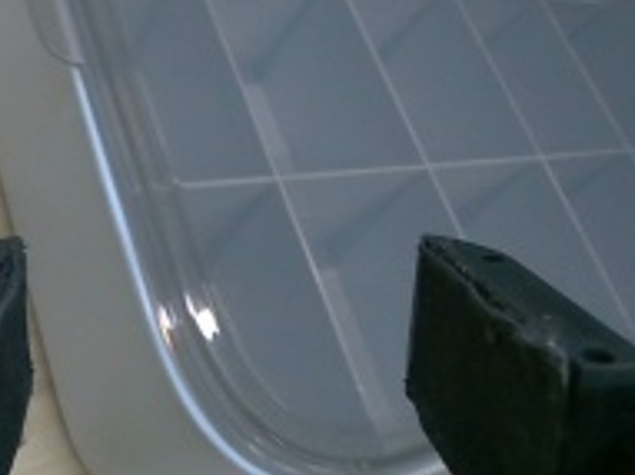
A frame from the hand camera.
Along the viewing direction, how far away is the point at (131, 416) (cm)? Just the number.
=> 15.3
What's the z-distance of the point at (510, 363) from the camera (cm)? Just the number.
=> 8.3
Tell me the distance from the camera to the point at (590, 38). [cm] Just the number.
=> 31.3
Does the point at (4, 21) or the point at (550, 11) sit farther from the camera?
=> point at (550, 11)
Q: distance between the point at (590, 38) and the point at (550, 11) (cm)? Just the number.
=> 2.0
Give me the depth of the point at (8, 171). [cm] Just the number.
=> 19.6
